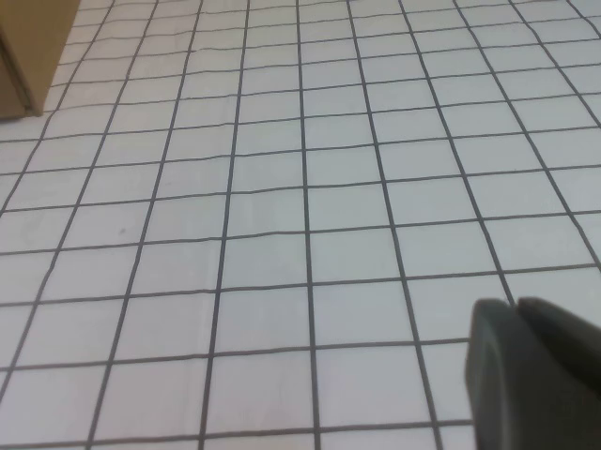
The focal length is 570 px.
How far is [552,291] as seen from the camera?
273 mm

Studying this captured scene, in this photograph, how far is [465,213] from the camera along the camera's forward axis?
31.7cm

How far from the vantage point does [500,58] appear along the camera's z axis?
1.434ft

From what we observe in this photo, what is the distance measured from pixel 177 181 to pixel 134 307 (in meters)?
0.102

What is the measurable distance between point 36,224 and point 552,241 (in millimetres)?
292

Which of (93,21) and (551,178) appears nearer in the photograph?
(551,178)

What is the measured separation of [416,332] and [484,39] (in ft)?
0.981

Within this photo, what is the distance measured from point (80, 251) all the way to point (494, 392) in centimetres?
27.4

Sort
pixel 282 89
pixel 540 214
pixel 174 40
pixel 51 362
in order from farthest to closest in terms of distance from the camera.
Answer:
pixel 174 40, pixel 282 89, pixel 540 214, pixel 51 362

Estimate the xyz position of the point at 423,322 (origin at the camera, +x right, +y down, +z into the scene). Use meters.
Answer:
(0.061, 0.043, 0.266)

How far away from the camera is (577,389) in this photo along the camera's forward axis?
7.9cm

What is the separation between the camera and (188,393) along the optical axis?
0.821 ft

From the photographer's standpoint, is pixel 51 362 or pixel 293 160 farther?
pixel 293 160

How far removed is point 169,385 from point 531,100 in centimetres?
30.3

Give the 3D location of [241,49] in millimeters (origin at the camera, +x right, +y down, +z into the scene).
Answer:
(-44, -156, 487)

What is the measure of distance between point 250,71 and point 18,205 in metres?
0.204

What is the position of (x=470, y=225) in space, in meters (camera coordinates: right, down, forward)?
(0.097, -0.003, 0.310)

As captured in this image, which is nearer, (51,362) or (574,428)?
(574,428)

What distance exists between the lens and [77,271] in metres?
0.311

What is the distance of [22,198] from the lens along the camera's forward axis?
1.192ft

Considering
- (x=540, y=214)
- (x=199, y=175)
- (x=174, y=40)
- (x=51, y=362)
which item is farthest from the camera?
(x=174, y=40)

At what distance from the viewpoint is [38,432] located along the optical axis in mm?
244

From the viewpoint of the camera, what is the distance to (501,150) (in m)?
0.355
